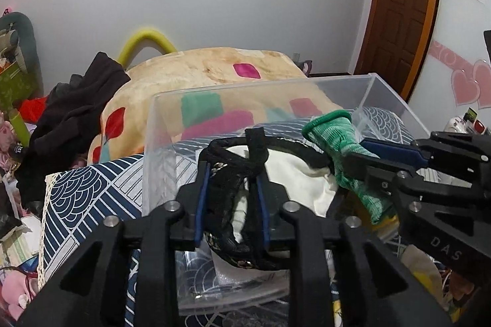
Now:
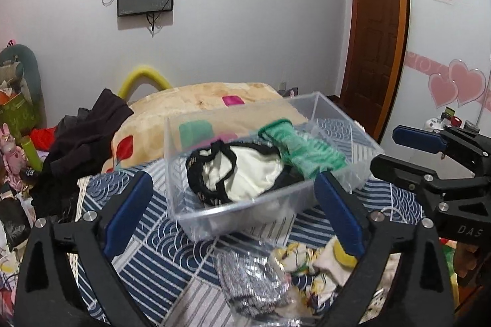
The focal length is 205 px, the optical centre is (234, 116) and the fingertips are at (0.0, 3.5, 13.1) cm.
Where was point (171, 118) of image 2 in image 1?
[171, 88]
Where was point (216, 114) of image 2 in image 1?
[226, 85]
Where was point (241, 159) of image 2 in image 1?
[277, 167]
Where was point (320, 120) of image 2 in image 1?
[365, 109]
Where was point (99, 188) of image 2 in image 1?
[65, 195]
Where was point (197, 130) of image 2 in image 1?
[203, 104]
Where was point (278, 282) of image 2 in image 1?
out of view
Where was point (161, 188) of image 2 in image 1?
[139, 198]
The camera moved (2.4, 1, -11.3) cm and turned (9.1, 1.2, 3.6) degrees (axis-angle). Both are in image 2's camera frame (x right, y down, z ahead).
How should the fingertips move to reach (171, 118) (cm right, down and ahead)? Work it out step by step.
Same point in image 1: (171, 88)
Lens distortion: small
With the camera's turn undone = (171, 88) rotated by (-9.1, -1.2, -3.6) degrees = (166, 125)
Parallax in y = 125 - 118 = 7 px, too small to triangulate
Depth by eye ≈ 27.8 cm
Right of the camera ≈ -8.8 cm
Down from the camera ≈ 0.3 cm
Offset = (right, down, depth) - fingertips = (-8.8, 0.3, 27.8) - (0.0, 3.5, 13.1) = (-8.8, -3.2, 14.7) cm
Is that point where the fingertips would close? no
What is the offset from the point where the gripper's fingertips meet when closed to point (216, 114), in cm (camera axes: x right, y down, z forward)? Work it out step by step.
Same point in image 1: (226, 85)
Lens distortion: small
With the camera's turn undone = (226, 85) rotated by (-9.1, -1.2, -3.6) degrees = (221, 118)
Parallax in x = 221 - 216 = 5 px, too small to triangulate
Depth by eye ≈ 29.4 cm
Right of the camera = (x - centre x) * depth / focal length = (216 - 234) * 29.4 / 205 = -2.6 cm
Down from the camera = (y - centre y) * depth / focal length = (114 - 116) * 29.4 / 205 = -0.3 cm
Offset = (right, down, depth) - fingertips = (-2.6, -0.3, 29.4) - (0.0, 3.5, 13.1) = (-2.6, -3.8, 16.3) cm
Is that point where the fingertips would close? no
